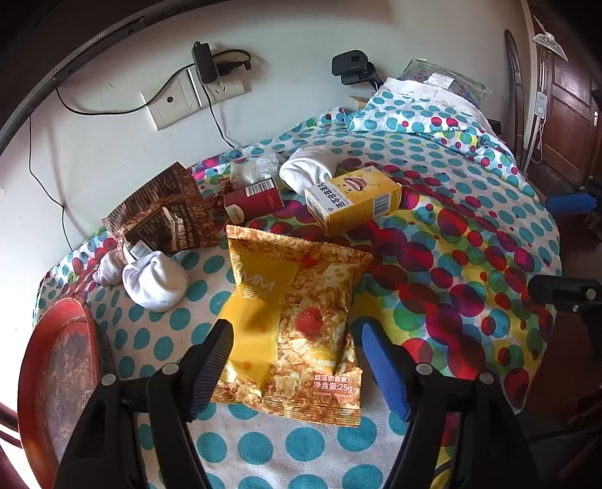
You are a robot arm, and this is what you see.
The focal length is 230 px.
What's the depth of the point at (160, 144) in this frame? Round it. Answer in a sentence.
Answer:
It's roughly 0.32 metres from the lens.
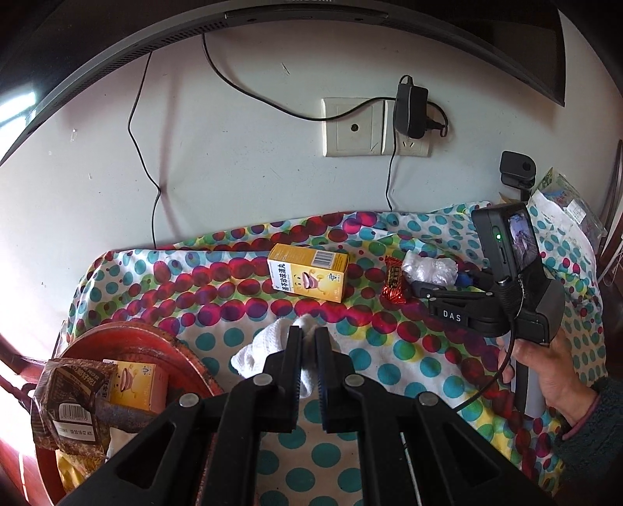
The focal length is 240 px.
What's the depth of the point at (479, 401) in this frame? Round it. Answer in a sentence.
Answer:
It's roughly 0.17 metres from the lens.
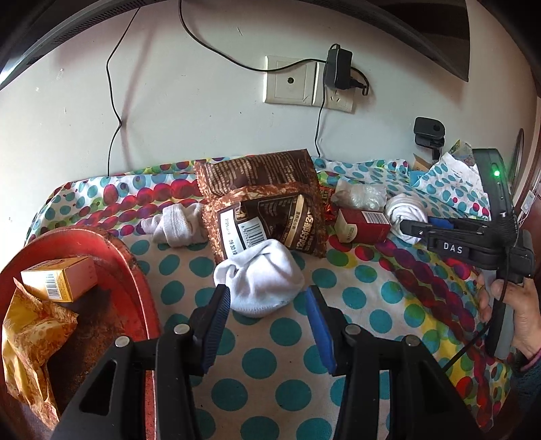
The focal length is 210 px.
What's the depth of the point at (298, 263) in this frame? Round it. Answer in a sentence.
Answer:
It's roughly 0.20 metres from the lens.
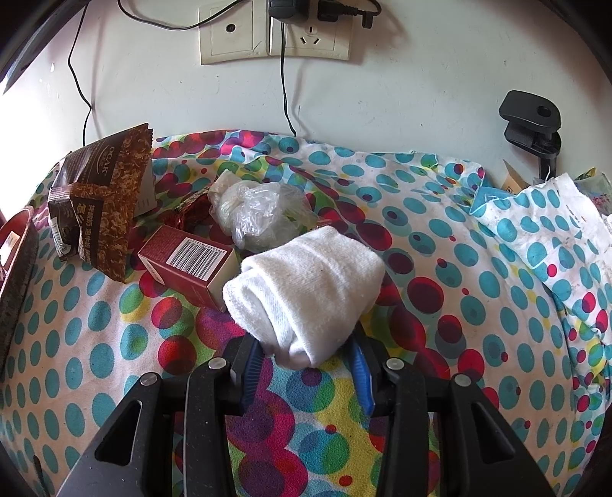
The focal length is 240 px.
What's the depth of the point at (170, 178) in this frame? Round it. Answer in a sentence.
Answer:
It's roughly 0.22 metres from the lens.
